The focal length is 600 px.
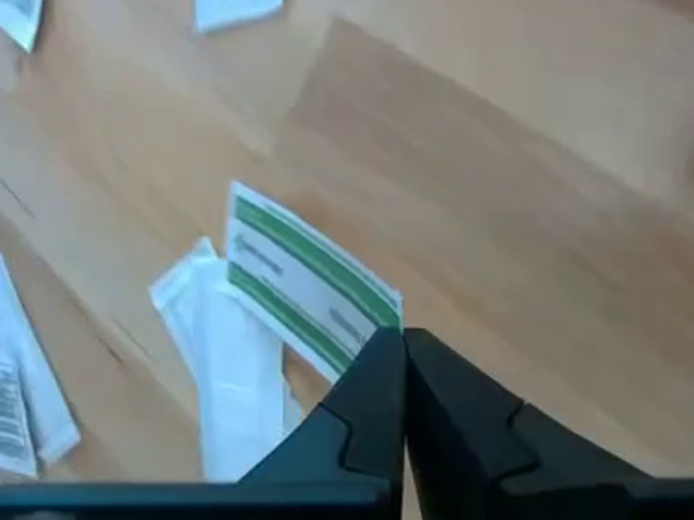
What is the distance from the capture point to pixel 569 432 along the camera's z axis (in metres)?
0.068

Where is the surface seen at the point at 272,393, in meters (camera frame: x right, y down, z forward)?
(-0.022, 0.040, 0.180)

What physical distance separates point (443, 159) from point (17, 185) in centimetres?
18.1

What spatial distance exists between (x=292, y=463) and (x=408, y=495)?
0.108m

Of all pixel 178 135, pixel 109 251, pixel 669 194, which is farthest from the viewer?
pixel 109 251

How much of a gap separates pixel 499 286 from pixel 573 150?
3.4 cm

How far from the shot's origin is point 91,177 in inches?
8.38

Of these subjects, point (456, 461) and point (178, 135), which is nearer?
point (456, 461)

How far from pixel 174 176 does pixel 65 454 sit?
0.429ft

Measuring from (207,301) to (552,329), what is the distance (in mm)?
106

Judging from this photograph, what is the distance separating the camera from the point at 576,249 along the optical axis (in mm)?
129

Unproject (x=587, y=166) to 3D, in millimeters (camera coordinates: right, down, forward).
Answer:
(51, -20, 125)

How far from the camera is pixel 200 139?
0.182 meters

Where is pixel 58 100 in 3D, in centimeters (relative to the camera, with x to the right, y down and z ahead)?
(-10.4, -5.8, 21.7)

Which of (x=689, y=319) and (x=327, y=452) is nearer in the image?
(x=327, y=452)

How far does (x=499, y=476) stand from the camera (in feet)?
0.198

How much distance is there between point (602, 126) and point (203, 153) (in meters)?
0.113

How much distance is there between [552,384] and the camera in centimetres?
13.5

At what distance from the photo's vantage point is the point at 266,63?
0.544ft

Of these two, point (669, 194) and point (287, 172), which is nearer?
point (669, 194)

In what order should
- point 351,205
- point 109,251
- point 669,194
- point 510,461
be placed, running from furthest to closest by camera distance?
1. point 109,251
2. point 351,205
3. point 669,194
4. point 510,461

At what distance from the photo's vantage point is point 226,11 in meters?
0.171

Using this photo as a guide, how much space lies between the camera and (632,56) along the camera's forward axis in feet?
0.387
